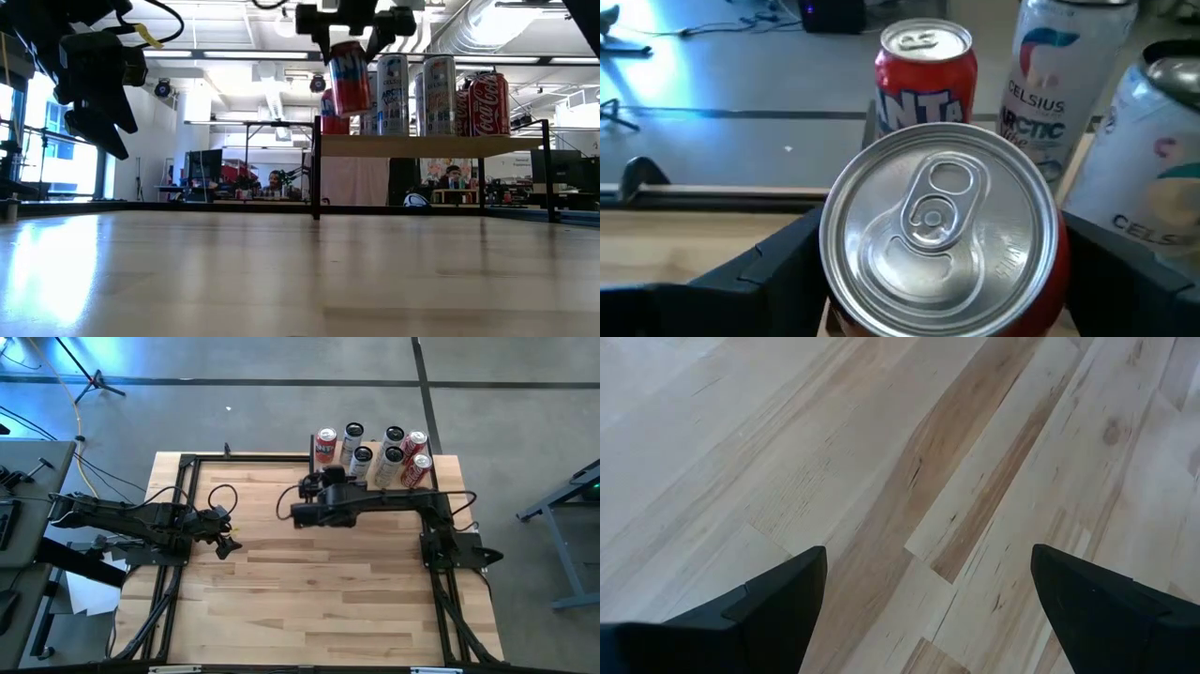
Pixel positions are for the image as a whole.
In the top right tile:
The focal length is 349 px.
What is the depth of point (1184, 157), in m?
0.114
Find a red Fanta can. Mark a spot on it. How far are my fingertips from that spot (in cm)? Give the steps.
Where the fingertips would meet: at (949, 221), depth: about 10.9 cm
Red Fanta can: at (925, 71), depth: about 19.5 cm
Forward = object depth - fingertip depth = 19.5 - 10.9 = 8.6 cm
Right of the fingertips: about -0.5 cm
Down from the fingertips: about -6.9 cm
Straight-line distance = sqrt(forward^2 + right^2 + down^2) = sqrt(8.6^2 + (-0.5)^2 + (-6.9)^2) = 11.0 cm
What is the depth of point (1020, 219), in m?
0.081
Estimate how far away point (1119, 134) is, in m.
0.131
